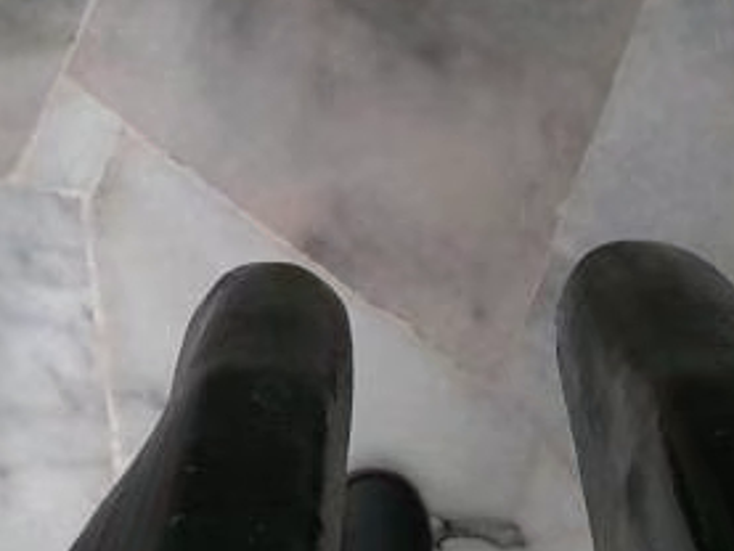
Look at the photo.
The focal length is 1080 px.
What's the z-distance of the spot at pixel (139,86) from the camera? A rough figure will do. Its depth is about 0.66 meters.
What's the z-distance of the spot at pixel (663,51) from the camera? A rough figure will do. Its depth is about 0.67 meters.
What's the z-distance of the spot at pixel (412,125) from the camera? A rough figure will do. Its depth is about 0.66 meters.
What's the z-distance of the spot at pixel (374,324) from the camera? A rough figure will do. Its depth is about 0.66 meters.
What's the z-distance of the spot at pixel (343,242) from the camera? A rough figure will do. Its depth is about 0.66 meters.
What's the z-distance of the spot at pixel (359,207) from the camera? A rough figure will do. Its depth is about 0.66 meters.
